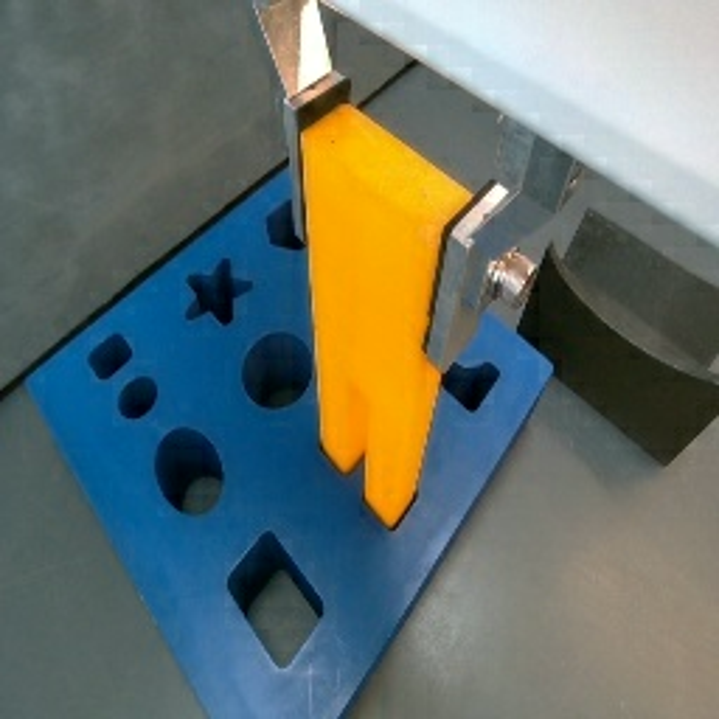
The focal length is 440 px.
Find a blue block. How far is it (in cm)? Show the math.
Location: (153, 397)
Edge pixels: (83, 331), (430, 570)
Size in pixels = √((430 − 83)² + (570 − 331)²) = 421 px
True size ≈ 23.6 cm
Distance from the camera = focal length × true size / size in pixels = 440 × 23.6 / 421 = 24.7 cm
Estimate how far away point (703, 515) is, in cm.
27.6
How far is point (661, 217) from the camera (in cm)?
39.9
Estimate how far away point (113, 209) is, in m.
0.348
